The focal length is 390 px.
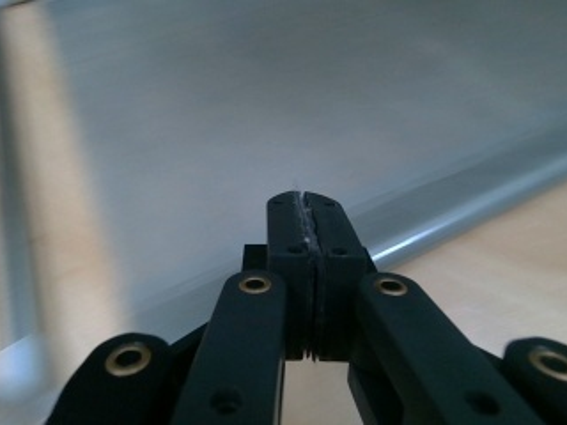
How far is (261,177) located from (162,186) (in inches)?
1.57

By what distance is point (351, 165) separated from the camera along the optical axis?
159mm

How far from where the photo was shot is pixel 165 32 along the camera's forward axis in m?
0.22

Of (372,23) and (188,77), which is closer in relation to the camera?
(188,77)

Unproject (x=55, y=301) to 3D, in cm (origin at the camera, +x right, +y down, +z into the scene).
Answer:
(-7.6, 3.0, 12.5)

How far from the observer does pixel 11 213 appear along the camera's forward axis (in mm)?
145

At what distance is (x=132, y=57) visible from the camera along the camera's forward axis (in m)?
0.20

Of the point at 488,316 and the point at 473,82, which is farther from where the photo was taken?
the point at 473,82

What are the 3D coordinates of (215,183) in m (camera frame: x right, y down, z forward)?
(-0.028, -0.012, 0.154)

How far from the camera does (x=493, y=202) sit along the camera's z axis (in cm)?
14.8

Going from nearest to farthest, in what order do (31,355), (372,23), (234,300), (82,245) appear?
(234,300) → (31,355) → (82,245) → (372,23)

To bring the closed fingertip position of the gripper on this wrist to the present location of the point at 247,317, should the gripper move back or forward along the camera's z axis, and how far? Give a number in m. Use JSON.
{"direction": "back", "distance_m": 0.049}

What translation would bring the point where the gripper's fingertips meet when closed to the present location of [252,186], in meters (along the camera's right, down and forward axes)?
(-0.017, -0.017, 0.040)

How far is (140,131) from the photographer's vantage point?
17.0 centimetres

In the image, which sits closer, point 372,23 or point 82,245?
point 82,245

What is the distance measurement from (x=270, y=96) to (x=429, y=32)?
10.2cm

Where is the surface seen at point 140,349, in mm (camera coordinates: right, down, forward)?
(-22, 21, 59)

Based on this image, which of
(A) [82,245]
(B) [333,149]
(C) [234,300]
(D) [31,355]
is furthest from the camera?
(B) [333,149]

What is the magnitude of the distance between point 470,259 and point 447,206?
0.88 inches

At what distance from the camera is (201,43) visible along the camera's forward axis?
0.688ft

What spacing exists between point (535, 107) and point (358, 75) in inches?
3.21

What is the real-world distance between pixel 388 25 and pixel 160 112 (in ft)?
0.45

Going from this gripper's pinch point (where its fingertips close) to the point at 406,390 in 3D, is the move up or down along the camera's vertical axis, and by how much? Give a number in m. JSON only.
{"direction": "down", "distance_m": 0.019}

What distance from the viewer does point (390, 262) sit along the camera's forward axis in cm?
12.8

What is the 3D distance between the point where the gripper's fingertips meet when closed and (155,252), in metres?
0.06

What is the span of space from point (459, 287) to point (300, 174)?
0.232ft

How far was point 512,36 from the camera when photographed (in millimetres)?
212
